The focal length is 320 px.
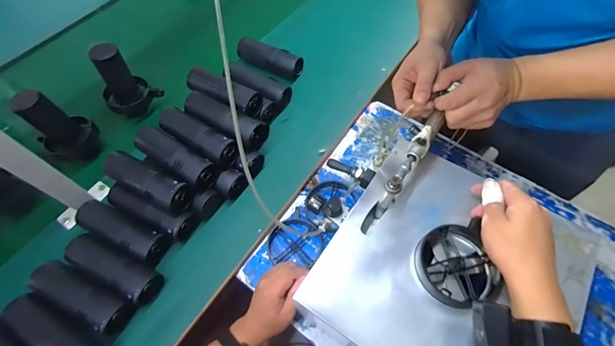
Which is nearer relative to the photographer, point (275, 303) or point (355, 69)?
point (275, 303)

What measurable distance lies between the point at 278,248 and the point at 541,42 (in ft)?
1.726

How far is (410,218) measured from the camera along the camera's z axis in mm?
448

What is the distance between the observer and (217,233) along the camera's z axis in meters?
0.607

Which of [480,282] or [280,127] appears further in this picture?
[280,127]

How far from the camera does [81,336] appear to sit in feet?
1.524

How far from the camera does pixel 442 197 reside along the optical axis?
0.463m

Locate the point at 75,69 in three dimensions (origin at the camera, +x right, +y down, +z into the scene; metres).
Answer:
(-0.710, -0.315, 0.968)

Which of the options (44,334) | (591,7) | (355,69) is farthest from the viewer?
(355,69)

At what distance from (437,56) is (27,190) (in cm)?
77.3

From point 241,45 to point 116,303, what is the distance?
587 mm

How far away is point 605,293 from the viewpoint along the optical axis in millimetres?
540

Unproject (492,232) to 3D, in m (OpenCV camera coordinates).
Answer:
(0.217, 0.069, 0.371)

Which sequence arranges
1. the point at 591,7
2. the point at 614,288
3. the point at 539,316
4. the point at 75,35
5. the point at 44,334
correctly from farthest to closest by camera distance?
the point at 75,35 > the point at 614,288 > the point at 44,334 > the point at 591,7 > the point at 539,316

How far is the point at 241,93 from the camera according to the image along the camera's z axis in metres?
0.625

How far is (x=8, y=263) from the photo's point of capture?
58.4cm

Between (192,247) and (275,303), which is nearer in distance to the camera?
(275,303)

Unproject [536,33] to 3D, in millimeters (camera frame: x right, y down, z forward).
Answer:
(326, -198, 450)

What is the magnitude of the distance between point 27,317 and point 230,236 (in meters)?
0.319

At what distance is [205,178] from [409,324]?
1.304 ft

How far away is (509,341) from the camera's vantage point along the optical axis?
0.319 metres

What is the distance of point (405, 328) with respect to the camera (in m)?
0.384

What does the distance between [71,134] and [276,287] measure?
54.3 centimetres
